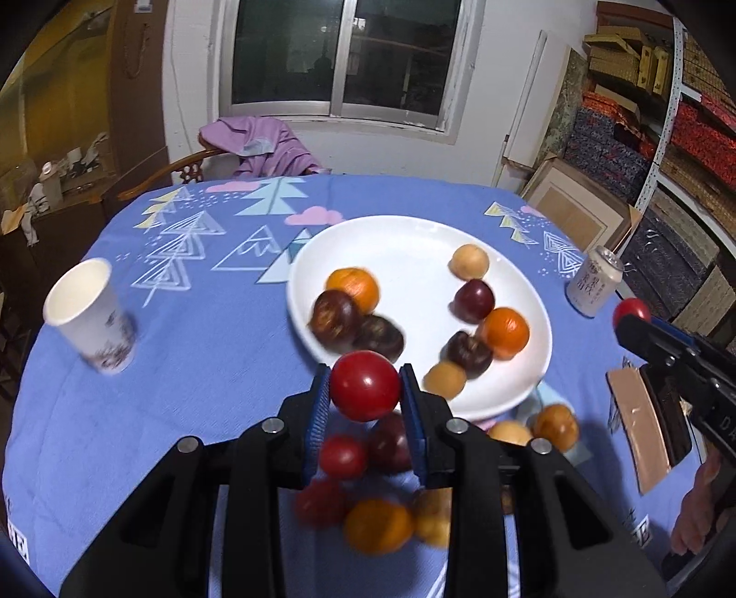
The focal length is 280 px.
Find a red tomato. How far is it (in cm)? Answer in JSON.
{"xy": [364, 381], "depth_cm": 10.6}
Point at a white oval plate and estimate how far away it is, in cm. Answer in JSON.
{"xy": [407, 254], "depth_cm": 32.7}
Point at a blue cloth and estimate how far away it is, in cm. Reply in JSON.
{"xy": [200, 258], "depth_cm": 29.5}
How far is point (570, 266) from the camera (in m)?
0.396
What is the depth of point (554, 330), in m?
0.286
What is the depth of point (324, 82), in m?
1.010
